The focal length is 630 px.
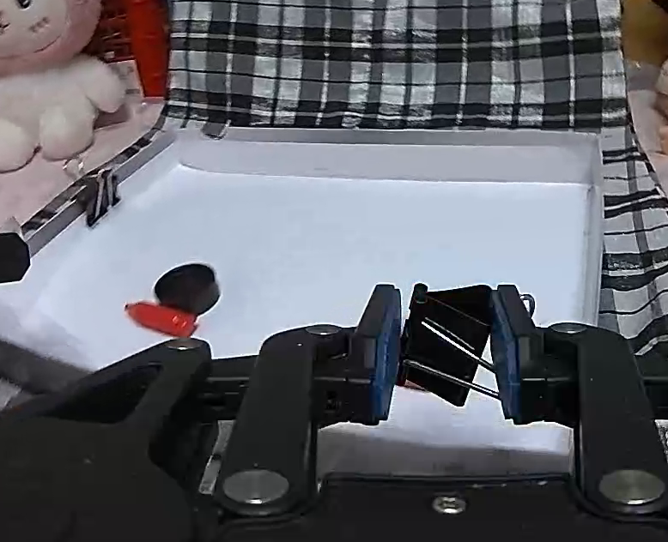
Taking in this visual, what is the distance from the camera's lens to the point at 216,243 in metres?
0.372

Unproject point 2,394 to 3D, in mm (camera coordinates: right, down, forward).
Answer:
(-169, 69, 290)

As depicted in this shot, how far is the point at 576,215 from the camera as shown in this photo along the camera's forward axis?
0.329 metres

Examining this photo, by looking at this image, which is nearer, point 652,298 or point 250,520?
point 250,520

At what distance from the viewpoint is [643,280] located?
280 mm

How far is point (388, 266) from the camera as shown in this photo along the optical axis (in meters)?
0.328

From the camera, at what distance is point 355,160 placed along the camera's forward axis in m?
0.405

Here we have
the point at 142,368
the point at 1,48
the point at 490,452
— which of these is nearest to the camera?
the point at 142,368

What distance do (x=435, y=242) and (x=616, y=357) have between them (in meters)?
0.252

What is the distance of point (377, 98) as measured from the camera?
0.490m

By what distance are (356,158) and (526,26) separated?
171 mm

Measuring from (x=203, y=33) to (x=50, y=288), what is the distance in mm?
275

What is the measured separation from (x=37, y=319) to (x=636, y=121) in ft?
1.381

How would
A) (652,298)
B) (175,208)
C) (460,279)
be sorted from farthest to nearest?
(175,208), (460,279), (652,298)

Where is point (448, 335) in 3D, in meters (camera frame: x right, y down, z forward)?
(0.026, 0.015, 0.147)

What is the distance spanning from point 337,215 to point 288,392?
297 millimetres

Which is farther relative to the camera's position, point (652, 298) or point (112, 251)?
point (112, 251)

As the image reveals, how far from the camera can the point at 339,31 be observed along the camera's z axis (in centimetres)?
49.1

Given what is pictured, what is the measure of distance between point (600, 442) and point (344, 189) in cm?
34.3

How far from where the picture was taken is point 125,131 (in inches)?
22.59

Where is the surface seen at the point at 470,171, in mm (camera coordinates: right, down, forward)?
(82, -60, 376)

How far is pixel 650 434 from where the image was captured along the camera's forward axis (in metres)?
0.066

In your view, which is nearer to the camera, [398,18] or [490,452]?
[490,452]
